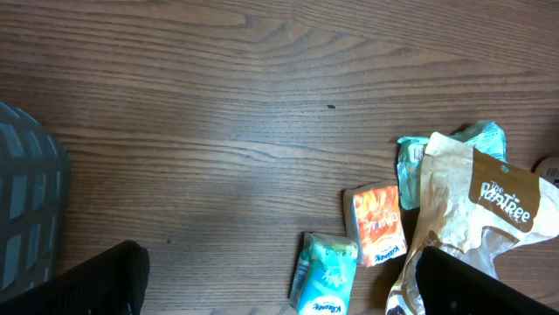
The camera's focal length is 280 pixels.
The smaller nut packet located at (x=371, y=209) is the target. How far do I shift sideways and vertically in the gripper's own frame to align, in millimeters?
89 mm to the right, 95 mm down
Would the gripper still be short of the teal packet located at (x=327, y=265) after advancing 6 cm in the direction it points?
yes
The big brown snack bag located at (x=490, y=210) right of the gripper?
yes
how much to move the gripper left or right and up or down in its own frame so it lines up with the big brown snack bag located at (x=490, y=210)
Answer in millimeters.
192 mm to the right, 84 mm down
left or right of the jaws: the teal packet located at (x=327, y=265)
right
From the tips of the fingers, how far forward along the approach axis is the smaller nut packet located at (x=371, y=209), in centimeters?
~15.7 cm
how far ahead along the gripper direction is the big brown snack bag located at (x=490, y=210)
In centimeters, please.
~14.0 cm
